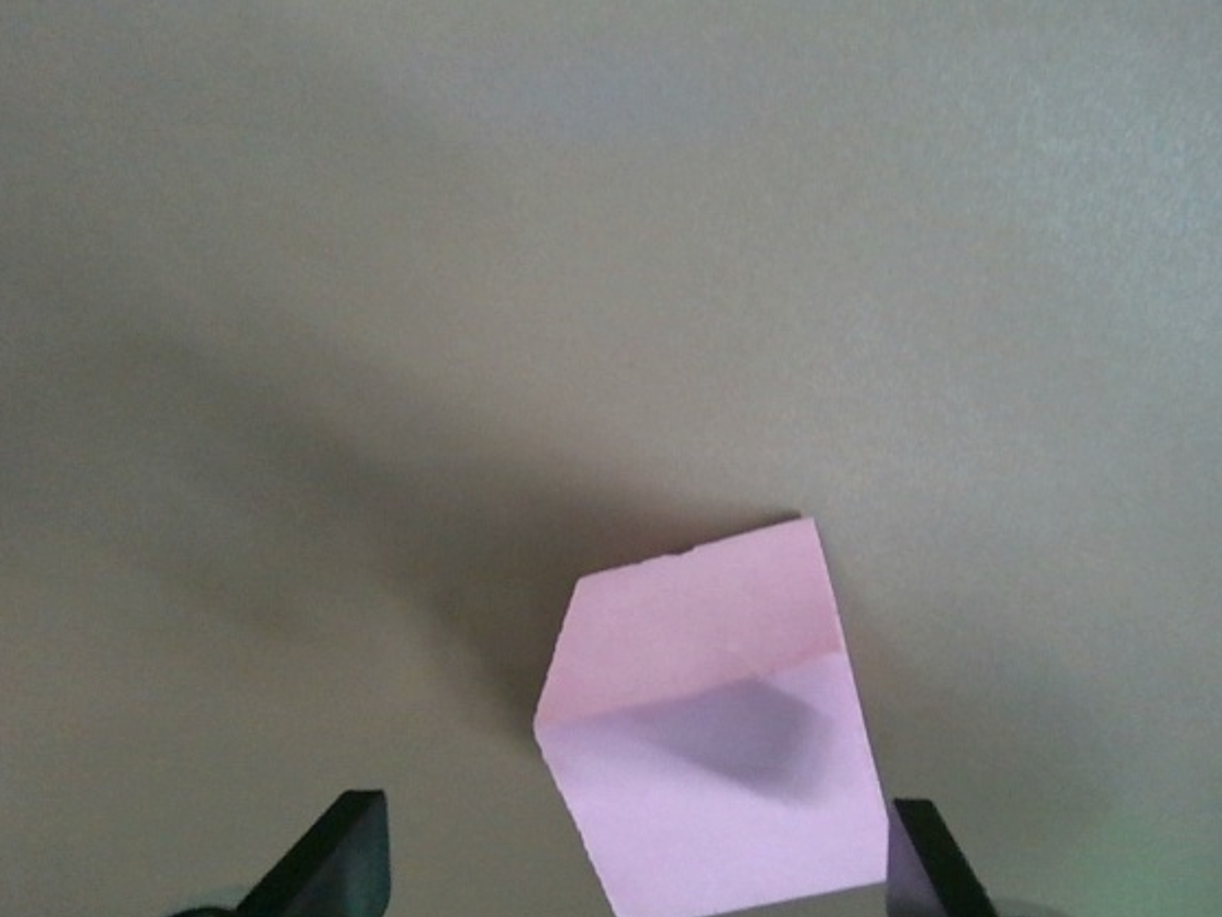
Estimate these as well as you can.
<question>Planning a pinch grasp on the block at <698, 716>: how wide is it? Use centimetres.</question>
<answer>6.1</answer>
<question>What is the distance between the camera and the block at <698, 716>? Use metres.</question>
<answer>0.160</answer>
